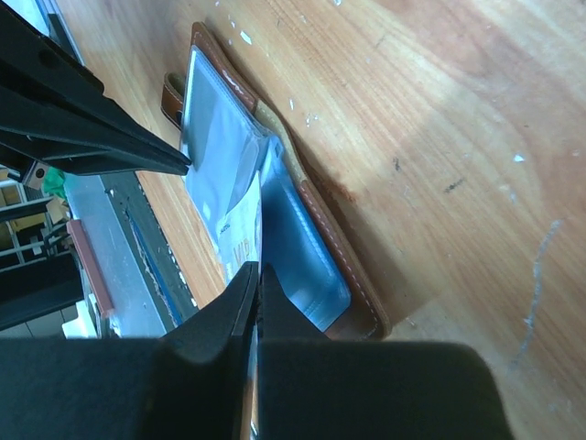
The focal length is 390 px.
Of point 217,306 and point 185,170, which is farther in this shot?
point 185,170

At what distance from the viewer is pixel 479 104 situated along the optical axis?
0.304 ft

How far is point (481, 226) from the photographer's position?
0.331 feet

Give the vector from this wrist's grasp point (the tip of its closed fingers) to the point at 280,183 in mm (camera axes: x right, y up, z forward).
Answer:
(8, 32, -5)

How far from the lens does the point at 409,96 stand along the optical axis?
0.11 metres

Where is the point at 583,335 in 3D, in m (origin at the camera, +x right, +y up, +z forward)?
(0.063, -0.025, 0.088)

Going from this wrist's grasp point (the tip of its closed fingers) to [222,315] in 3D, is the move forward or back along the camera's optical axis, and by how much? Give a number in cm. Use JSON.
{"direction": "back", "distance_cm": 5.8}

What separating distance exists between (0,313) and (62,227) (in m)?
1.02

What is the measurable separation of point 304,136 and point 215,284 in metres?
0.15

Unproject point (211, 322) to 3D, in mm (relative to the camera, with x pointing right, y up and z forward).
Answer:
(-18, -23, 87)

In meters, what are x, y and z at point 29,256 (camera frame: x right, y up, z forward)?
(-3.170, -0.436, 4.569)

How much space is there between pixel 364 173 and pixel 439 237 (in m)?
0.03

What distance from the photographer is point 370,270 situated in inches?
5.42

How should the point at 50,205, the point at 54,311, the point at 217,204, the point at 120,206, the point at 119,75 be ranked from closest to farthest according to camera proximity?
the point at 217,204 < the point at 119,75 < the point at 120,206 < the point at 54,311 < the point at 50,205

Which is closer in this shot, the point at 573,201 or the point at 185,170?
the point at 573,201

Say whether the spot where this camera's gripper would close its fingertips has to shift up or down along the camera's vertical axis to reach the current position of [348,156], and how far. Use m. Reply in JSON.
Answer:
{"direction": "up", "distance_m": 0.040}

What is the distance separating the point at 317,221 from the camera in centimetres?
13.5

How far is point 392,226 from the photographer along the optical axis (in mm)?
124

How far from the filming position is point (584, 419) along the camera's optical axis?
3.68 inches

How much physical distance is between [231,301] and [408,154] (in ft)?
0.21

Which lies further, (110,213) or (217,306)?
(110,213)

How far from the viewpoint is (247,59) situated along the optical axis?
162 millimetres

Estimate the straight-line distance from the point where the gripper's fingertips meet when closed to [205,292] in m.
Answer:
0.15

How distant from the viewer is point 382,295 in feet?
0.45

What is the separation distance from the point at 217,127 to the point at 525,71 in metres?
0.13

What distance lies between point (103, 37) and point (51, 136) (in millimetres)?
194

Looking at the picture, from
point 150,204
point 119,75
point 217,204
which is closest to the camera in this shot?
point 217,204
